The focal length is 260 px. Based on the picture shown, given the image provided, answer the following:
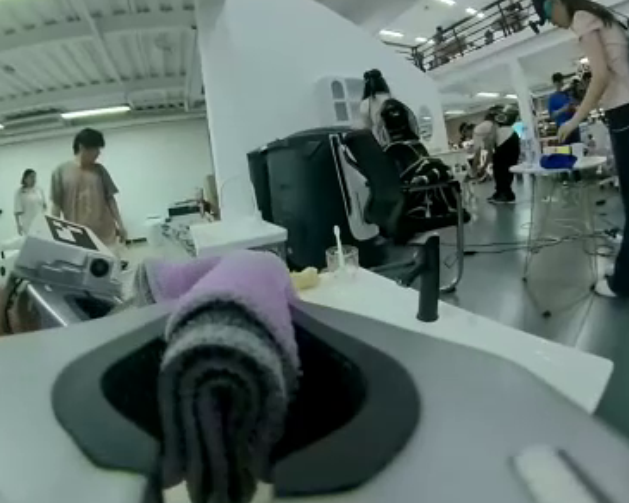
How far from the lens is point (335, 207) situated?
5.820 ft

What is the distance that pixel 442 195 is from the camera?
4.737ft

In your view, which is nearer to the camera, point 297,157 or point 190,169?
point 297,157

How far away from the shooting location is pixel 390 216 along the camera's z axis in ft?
4.763

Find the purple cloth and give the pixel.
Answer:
[223, 336]

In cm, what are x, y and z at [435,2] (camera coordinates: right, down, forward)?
(410.7, -666.0, 538.7)

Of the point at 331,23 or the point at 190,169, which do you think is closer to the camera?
the point at 331,23

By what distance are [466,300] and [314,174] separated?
115.8 centimetres

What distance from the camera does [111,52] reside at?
1.810 metres

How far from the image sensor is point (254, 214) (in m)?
1.965

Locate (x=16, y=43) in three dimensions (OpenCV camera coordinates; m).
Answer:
(-2.718, -1.757, 0.853)

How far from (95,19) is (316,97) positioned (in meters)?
2.629

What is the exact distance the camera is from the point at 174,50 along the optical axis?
2266 mm

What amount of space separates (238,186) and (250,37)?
1.942m

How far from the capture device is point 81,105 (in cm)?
276.5

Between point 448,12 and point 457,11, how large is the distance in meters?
0.285

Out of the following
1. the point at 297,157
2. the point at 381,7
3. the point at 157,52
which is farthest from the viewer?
the point at 381,7

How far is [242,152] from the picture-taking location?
72.55 inches
